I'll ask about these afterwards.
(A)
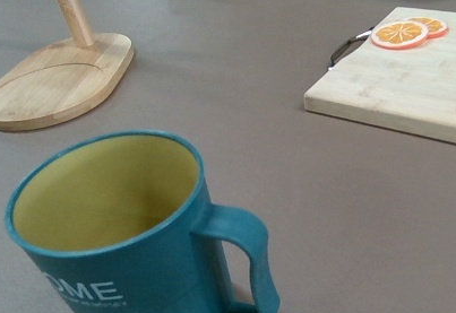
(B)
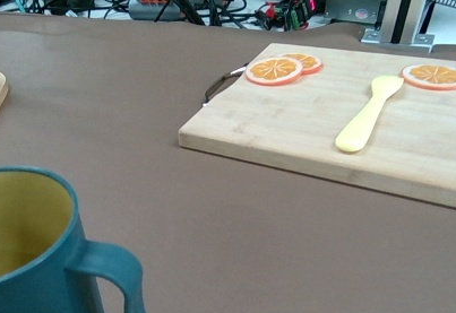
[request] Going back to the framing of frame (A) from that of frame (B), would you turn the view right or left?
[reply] Left
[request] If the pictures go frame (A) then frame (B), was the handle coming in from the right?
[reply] Yes
